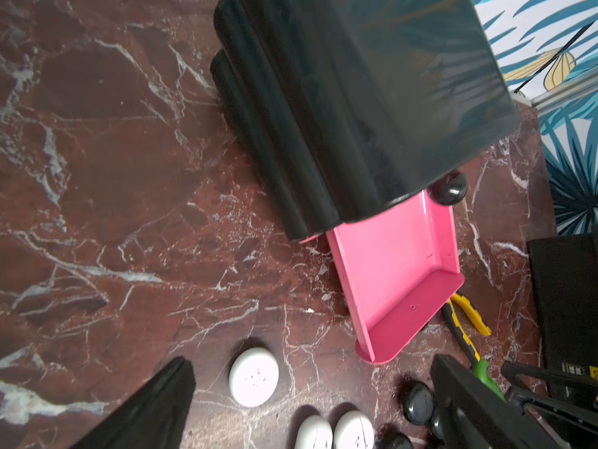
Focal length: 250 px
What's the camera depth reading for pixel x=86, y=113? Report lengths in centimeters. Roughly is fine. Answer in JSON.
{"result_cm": 25}

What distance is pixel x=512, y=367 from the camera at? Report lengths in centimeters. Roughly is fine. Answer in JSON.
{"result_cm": 27}

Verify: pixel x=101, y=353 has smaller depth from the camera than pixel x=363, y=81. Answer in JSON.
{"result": false}

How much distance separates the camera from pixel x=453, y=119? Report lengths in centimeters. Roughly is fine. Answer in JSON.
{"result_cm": 17}

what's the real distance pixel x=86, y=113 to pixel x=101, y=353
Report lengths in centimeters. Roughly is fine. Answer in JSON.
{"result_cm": 21}

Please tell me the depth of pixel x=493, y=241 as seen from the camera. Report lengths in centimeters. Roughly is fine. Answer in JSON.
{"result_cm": 46}

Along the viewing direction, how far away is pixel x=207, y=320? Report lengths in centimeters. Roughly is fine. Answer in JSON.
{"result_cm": 26}

